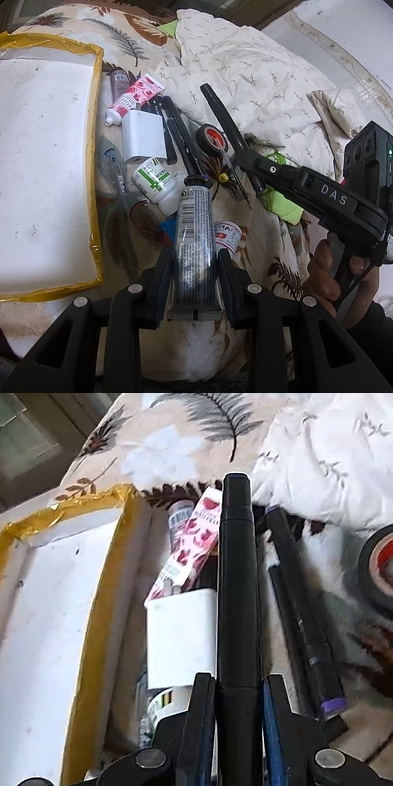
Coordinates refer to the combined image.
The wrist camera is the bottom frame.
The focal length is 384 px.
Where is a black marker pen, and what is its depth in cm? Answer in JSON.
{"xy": [239, 625], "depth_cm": 12.8}
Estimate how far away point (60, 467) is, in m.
1.563
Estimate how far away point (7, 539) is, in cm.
36.9
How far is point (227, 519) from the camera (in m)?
0.159
